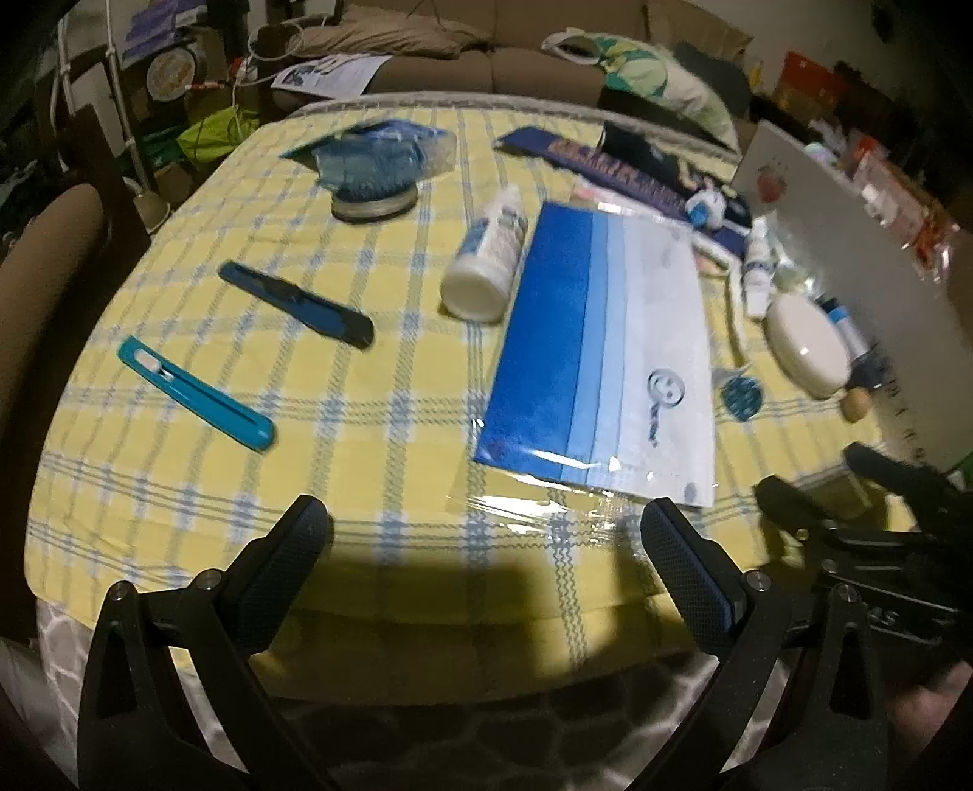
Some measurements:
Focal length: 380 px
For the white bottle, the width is 2.9cm.
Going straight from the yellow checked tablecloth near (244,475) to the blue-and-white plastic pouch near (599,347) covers 15.5cm.
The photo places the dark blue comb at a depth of 16.7cm.
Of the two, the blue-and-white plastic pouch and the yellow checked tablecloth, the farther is the blue-and-white plastic pouch.
